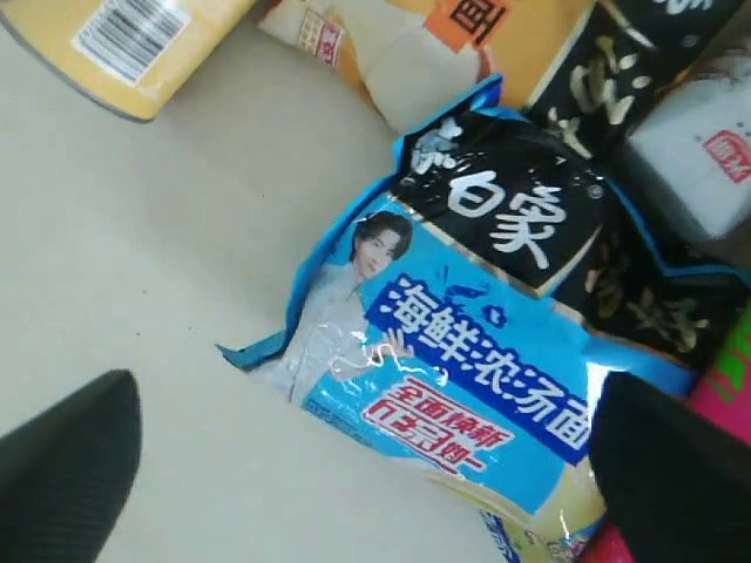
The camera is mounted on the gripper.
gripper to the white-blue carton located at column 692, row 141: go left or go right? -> Right
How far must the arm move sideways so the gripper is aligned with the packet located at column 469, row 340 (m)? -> 0.033 m to the right
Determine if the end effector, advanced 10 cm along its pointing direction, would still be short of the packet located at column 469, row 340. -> No
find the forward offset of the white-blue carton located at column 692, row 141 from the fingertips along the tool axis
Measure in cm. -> Roughly 9.2 cm
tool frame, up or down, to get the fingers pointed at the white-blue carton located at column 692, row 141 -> Up
